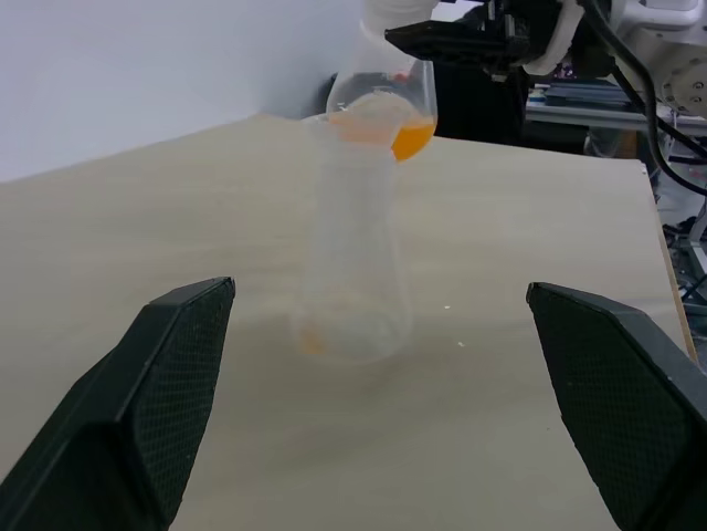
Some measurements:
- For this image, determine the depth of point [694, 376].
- 6.2 centimetres.
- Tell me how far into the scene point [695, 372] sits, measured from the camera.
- 6.3 centimetres.
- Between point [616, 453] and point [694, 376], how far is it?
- 1.7 centimetres.
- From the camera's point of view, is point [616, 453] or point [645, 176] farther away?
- Point [645, 176].
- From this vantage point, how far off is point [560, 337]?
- 8.9 centimetres.
